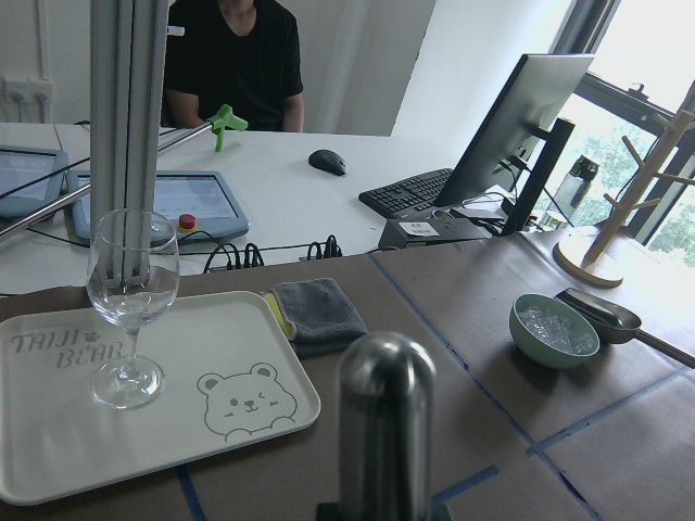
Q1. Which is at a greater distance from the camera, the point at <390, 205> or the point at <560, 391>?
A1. point at <390, 205>

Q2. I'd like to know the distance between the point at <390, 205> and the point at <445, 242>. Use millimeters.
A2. 224

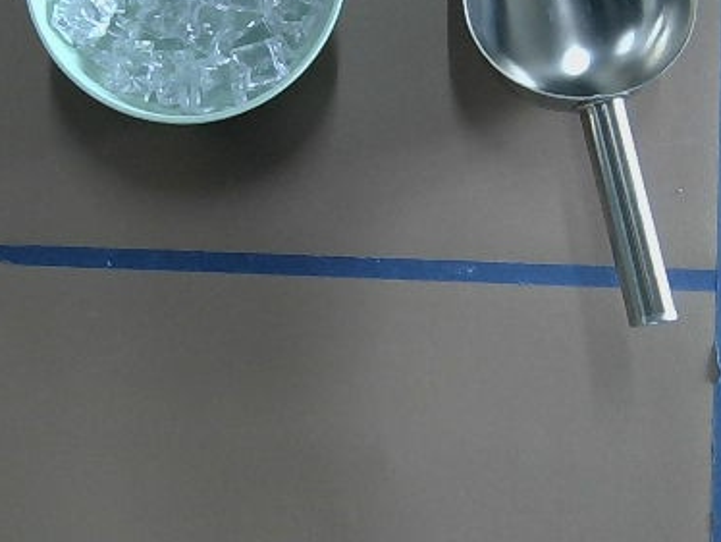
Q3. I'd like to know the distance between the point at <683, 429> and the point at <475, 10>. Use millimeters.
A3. 213

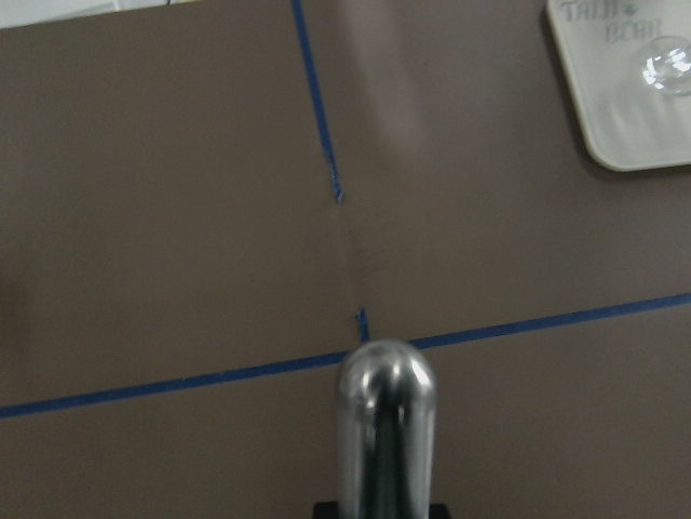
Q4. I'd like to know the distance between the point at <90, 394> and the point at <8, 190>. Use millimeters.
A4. 214

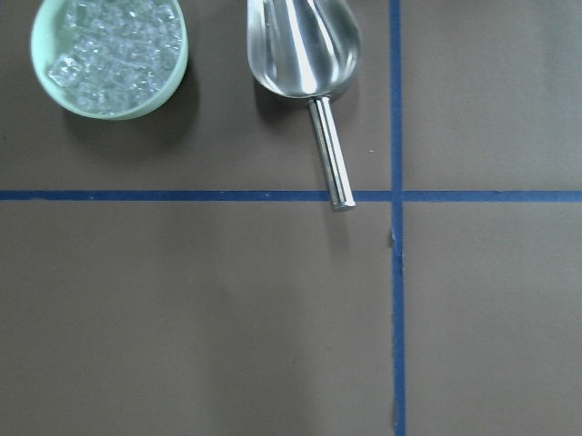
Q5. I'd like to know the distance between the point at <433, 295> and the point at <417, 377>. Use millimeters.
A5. 73

